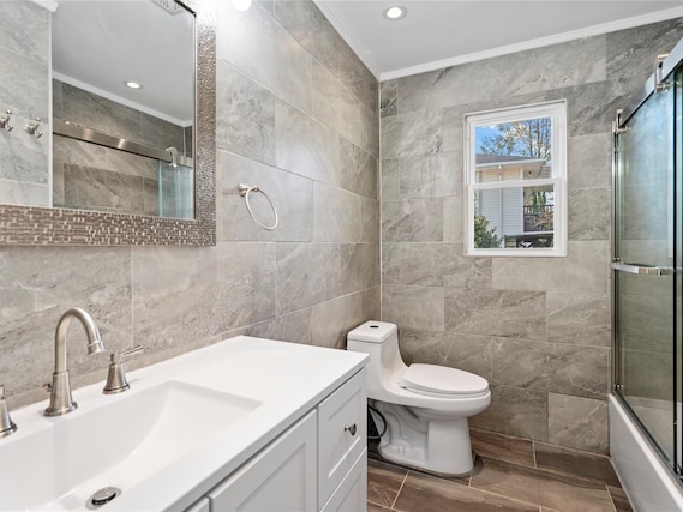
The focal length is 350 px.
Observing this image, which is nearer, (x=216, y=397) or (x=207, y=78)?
(x=216, y=397)

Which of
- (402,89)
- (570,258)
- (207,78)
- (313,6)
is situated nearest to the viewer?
(207,78)

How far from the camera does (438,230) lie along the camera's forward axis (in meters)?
2.46

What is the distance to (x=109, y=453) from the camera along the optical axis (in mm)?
771

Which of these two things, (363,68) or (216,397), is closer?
(216,397)

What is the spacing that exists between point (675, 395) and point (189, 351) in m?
1.99

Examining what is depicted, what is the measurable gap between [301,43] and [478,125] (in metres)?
1.35

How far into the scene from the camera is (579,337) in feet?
6.94

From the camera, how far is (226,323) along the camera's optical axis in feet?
4.20

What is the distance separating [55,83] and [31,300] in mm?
505

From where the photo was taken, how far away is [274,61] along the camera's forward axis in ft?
4.97

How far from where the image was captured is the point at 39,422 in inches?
27.1

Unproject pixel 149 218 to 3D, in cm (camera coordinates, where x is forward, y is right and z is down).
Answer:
(100, -54, -11)

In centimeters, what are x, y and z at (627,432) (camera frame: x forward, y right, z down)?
(175, 142, 88)

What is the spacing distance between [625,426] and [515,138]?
177 cm

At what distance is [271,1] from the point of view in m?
1.50

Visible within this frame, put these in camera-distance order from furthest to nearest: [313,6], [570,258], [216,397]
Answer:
[570,258] > [313,6] > [216,397]

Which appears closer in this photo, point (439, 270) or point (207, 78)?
point (207, 78)

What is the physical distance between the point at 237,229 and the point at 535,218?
1.90 metres

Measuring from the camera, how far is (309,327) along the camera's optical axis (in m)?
1.76

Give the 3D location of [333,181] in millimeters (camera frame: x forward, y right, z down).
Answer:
(1987, -46, -418)

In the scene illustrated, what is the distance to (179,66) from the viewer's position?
3.64 feet

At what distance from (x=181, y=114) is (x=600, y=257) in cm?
229
